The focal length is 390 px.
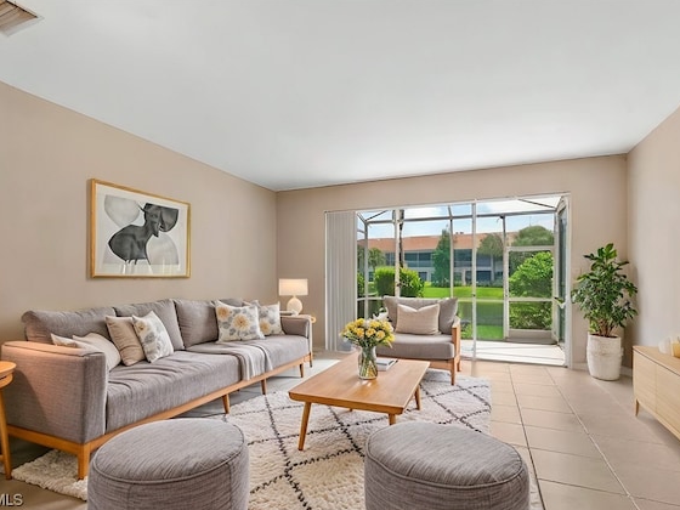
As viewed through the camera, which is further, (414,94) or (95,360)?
(414,94)

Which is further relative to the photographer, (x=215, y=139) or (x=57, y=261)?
(x=215, y=139)

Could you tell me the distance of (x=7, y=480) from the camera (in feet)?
6.89

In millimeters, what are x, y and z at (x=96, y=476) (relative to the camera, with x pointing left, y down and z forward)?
(920, 836, 1444)

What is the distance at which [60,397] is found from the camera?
2.15 meters

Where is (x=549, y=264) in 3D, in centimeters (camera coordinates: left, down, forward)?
(-348, 15, 661)

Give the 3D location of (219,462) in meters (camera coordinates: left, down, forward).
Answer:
(0.48, 0.82, 1.52)

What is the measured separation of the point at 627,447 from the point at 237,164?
4.53 meters

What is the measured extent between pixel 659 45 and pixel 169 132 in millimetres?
3820

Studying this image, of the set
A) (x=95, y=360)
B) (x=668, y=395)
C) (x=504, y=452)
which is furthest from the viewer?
(x=668, y=395)

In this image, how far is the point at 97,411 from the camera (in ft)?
7.10

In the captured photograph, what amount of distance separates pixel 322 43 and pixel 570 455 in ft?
9.84

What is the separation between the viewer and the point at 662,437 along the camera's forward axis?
111 inches

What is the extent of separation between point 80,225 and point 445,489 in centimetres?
335

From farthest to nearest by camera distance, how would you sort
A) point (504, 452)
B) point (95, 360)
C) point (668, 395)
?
point (668, 395)
point (95, 360)
point (504, 452)

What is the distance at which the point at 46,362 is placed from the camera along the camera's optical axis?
2215 millimetres

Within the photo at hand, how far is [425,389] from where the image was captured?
3885 mm

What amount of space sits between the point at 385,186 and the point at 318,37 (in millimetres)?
3552

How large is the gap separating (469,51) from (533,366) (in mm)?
3988

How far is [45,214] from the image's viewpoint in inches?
117

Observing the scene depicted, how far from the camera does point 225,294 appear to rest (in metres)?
5.02

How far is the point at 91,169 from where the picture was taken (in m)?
3.35

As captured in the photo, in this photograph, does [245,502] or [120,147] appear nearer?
[245,502]
